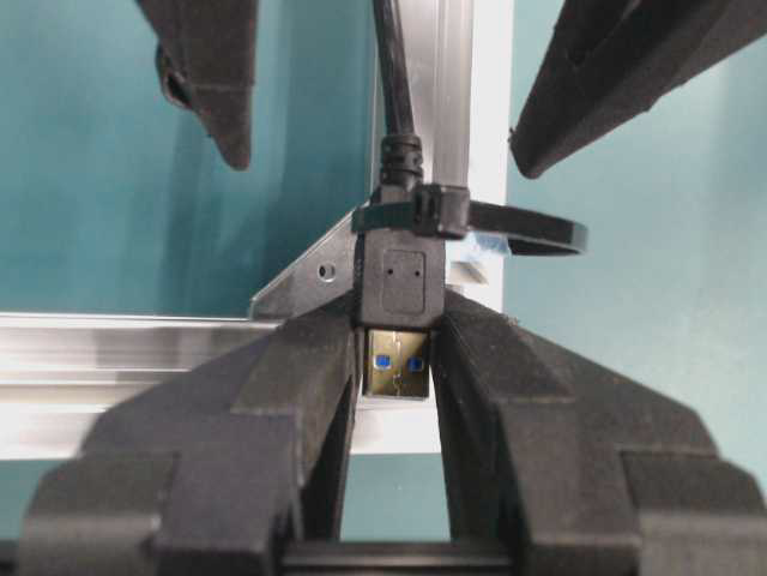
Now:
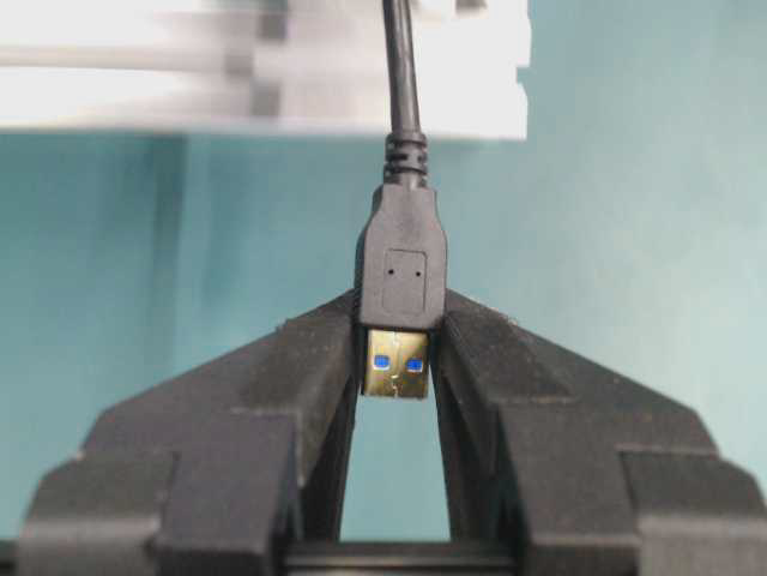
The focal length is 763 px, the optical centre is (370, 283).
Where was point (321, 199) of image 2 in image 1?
hidden
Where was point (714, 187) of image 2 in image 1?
hidden
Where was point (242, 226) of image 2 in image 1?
hidden
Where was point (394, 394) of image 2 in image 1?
moved
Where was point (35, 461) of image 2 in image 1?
out of view
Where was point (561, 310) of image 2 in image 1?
out of view
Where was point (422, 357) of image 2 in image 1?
moved
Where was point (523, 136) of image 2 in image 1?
hidden
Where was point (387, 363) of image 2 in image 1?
moved
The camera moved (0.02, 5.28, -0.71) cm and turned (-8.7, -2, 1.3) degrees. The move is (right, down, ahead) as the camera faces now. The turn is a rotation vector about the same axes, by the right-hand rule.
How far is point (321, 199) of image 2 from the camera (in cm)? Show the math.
Match in image 1: hidden, so can't triangulate
Depth by eye ≈ 21.7 cm
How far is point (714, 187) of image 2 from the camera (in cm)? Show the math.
Match in image 1: hidden, so can't triangulate
Depth by eye ≈ 24.0 cm
